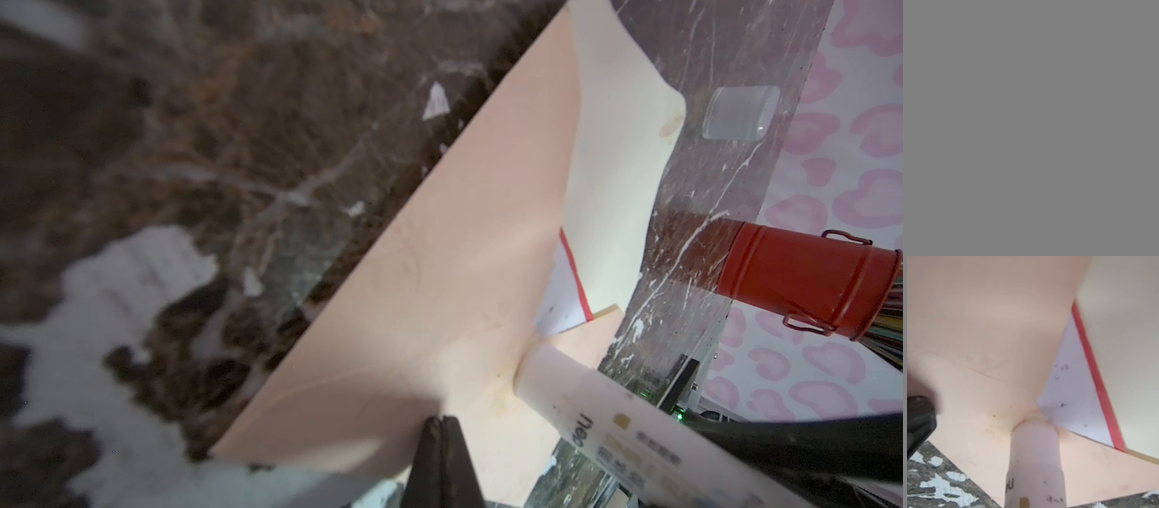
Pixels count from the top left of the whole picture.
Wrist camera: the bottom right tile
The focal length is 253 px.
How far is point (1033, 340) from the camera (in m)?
0.087
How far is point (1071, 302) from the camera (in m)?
0.078
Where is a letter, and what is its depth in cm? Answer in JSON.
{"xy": [1077, 392], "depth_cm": 10.2}
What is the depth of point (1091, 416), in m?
0.110
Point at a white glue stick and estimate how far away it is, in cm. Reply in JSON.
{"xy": [1036, 497], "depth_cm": 9.2}
